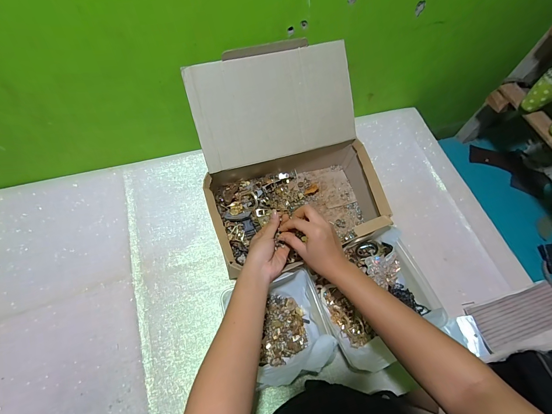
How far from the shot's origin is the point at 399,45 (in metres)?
0.607

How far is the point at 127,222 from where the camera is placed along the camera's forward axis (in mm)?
607

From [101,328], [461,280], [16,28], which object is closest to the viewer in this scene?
[16,28]

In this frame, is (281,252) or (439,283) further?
(439,283)

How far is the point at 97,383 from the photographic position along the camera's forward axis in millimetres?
473

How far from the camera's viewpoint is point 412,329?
0.359 m

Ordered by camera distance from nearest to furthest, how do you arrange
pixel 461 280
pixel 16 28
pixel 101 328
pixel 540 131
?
1. pixel 16 28
2. pixel 101 328
3. pixel 461 280
4. pixel 540 131

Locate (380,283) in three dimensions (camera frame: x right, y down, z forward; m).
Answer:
(0.201, 0.147, 0.539)

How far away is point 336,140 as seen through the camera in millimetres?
584

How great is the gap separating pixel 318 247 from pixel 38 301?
0.531m

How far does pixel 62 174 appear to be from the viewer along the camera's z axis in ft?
2.122

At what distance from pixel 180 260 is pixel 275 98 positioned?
37.7 cm

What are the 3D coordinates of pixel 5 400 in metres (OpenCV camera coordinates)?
(-0.442, 0.315, 0.459)

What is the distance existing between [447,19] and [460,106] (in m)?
0.365

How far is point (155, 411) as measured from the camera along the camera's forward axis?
0.462 meters

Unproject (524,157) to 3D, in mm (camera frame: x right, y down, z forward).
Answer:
(803, -159, 908)

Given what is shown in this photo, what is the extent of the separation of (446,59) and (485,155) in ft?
1.265

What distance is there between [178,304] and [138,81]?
417mm

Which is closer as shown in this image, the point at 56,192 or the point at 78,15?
the point at 78,15

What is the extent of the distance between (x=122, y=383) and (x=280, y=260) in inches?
13.43

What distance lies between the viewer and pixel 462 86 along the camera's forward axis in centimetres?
79.7

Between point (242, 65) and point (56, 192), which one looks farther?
point (56, 192)

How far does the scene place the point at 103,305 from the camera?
529 millimetres
